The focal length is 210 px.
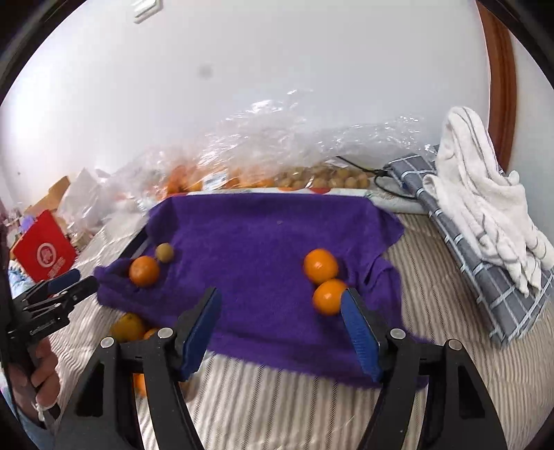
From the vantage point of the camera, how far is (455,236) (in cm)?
18.1

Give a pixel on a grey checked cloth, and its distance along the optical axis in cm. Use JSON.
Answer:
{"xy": [463, 249], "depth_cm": 16.9}

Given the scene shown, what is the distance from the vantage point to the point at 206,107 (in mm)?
380

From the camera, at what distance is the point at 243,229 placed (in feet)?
0.965

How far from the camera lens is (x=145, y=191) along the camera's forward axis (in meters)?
0.374

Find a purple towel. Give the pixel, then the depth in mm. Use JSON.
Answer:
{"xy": [269, 249], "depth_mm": 259}

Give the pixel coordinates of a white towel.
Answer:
[485,197]

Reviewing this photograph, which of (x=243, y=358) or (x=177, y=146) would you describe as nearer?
(x=243, y=358)

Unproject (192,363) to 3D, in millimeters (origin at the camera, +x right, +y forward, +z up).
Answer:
(-34, 66, -49)

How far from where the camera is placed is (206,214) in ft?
1.058

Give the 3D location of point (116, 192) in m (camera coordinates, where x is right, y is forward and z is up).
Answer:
(-0.383, 0.383, 0.100)

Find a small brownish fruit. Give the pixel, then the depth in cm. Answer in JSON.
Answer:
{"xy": [164, 252], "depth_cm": 25.2}

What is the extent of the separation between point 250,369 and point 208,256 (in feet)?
0.502

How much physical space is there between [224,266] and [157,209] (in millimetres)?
170

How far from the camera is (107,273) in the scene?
0.209 m

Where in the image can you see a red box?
[44, 254]

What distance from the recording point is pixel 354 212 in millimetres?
260

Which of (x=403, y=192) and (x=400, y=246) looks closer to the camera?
(x=400, y=246)

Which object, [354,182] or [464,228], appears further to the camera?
[354,182]

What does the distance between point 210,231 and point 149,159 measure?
27.1 centimetres

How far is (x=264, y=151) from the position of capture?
1.179 feet

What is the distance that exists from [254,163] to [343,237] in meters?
0.211
